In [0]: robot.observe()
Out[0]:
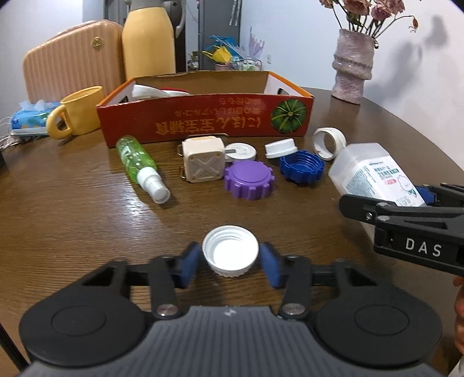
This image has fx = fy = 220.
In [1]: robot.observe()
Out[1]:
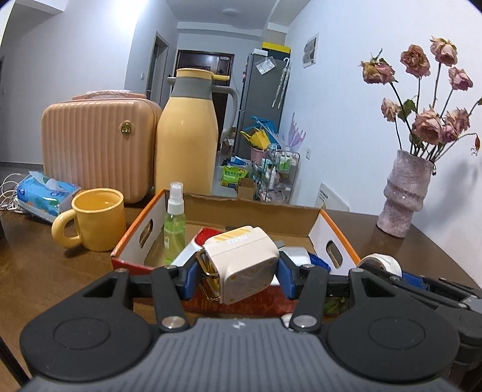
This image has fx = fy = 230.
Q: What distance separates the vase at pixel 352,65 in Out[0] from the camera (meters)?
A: Approximately 0.488 meters.
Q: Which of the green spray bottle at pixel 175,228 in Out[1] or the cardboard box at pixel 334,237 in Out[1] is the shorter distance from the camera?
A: The green spray bottle.
